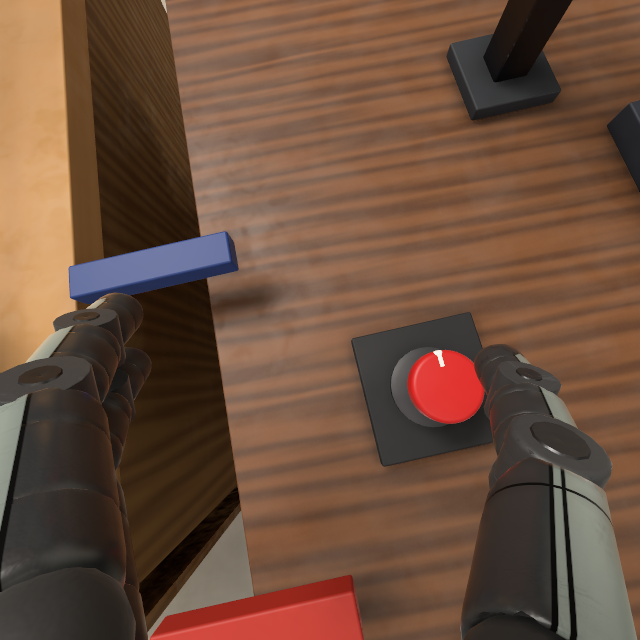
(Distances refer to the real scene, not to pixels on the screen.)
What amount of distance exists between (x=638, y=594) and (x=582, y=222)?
12.29 inches

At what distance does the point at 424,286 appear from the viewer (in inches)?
11.78

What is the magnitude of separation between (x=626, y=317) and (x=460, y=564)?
26.0 cm

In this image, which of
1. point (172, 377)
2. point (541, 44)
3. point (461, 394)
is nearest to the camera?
point (461, 394)

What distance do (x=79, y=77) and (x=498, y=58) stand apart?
0.447 meters

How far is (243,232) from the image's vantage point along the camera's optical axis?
320mm

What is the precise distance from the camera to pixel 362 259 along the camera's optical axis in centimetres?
30.8

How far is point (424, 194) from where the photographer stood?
1.048ft

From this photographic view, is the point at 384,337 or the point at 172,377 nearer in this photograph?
the point at 384,337

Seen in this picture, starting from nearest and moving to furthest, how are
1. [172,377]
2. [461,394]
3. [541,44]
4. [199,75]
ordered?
[461,394] < [541,44] < [199,75] < [172,377]

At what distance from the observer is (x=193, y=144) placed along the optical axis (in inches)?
13.61

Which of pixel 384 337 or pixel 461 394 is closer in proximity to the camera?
pixel 461 394

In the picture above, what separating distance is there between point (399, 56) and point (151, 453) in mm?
567

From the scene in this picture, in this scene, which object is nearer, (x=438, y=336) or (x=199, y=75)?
(x=438, y=336)

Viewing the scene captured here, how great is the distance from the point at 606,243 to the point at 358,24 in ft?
1.196

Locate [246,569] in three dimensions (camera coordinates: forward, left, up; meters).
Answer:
(0.946, 0.222, -0.753)

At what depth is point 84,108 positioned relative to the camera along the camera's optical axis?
345 millimetres

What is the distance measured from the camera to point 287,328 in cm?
29.7

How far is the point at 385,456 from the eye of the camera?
0.258m

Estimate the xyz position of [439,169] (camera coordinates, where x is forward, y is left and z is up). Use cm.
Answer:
(32.4, -12.4, 15.6)

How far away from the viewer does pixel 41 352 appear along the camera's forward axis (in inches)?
3.00

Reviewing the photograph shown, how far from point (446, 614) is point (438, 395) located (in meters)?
0.178

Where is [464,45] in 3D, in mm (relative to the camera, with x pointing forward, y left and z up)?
(337, -156, 296)
